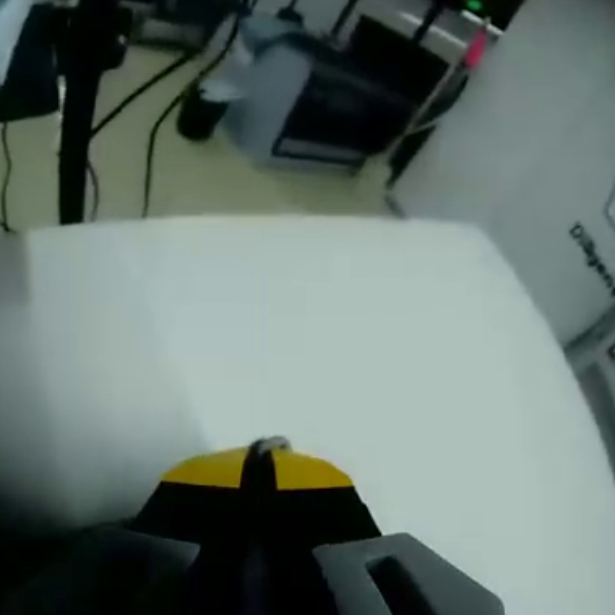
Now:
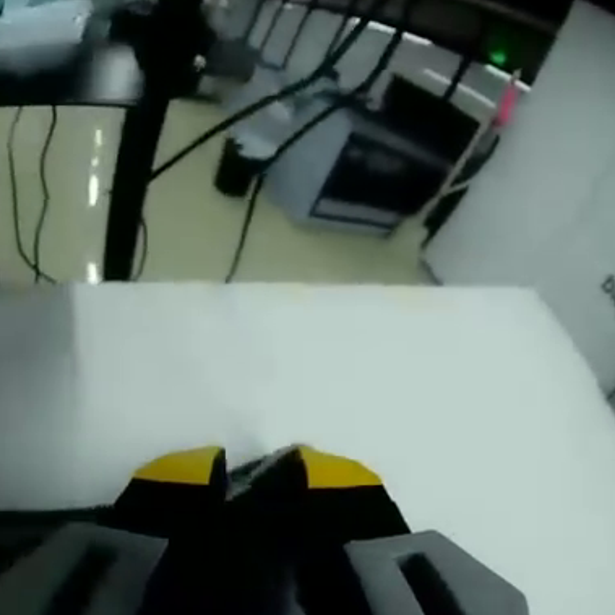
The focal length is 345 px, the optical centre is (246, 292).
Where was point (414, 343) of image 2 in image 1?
[325, 260]
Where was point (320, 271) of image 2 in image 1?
[283, 208]
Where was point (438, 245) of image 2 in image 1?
[404, 184]
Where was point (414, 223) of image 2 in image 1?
[379, 161]
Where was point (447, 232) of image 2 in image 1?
[412, 172]
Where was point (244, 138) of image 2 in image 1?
[207, 82]
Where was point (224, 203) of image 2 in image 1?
[186, 146]
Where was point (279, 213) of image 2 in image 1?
[241, 153]
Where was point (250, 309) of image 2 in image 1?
[175, 233]
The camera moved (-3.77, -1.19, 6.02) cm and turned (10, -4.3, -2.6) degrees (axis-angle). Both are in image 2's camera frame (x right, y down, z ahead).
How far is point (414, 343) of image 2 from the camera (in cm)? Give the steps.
In image 1: (325, 260)
Lens distortion: too large to triangulate
Estimated depth ≈ 25.7 cm
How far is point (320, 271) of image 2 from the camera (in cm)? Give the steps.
In image 1: (283, 208)
Lens distortion: small
With the camera's turn undone = (283, 208) rotated by (-10, 4.3, 2.6) degrees = (311, 272)
Parallax in x = 311 − 320 = -9 px, too small to triangulate
Estimated depth ≈ 179.8 cm
